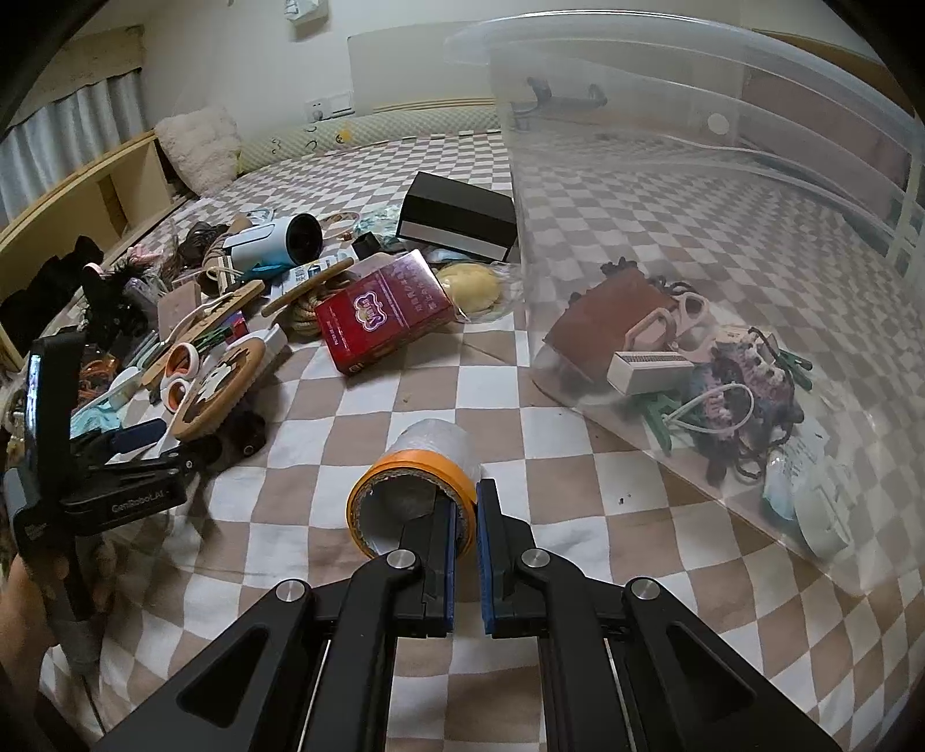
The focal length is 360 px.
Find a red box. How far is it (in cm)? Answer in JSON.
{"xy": [396, 303], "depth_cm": 22.9}
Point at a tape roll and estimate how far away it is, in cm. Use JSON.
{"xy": [432, 455], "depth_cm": 11.1}
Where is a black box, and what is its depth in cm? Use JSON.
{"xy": [444, 212], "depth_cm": 30.3}
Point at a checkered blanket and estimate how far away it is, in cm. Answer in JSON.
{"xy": [599, 502], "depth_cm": 17.2}
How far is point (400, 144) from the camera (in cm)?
77.4
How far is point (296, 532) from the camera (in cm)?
16.9
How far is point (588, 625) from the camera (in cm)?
5.6
